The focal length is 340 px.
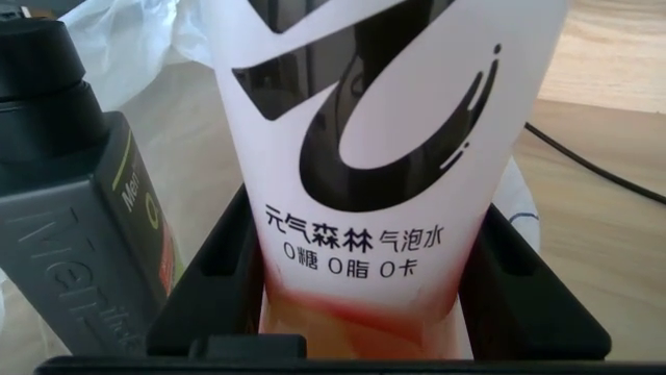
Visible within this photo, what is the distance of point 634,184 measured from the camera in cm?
26.2

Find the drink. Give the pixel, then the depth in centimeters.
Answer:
[359, 198], 6.2 centimeters

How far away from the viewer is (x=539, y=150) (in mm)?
312

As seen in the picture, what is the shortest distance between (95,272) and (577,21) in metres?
0.461

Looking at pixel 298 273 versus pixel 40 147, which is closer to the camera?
pixel 298 273

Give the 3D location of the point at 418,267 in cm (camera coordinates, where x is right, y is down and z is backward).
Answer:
(1.9, 1.7, -7.5)

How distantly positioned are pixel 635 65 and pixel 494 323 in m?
0.428

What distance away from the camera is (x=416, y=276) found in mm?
77

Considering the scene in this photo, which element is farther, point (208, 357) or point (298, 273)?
point (298, 273)

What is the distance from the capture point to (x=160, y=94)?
20.6 cm

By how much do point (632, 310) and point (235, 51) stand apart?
0.229 metres

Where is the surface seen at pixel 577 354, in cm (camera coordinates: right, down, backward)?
(4.6, 3.1, -6.4)

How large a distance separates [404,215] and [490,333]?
40 mm

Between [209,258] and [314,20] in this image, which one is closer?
[314,20]

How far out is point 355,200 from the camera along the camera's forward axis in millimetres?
63

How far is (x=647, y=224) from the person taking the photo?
23.2cm

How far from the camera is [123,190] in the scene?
0.369 ft

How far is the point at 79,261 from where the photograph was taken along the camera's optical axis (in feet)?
0.355
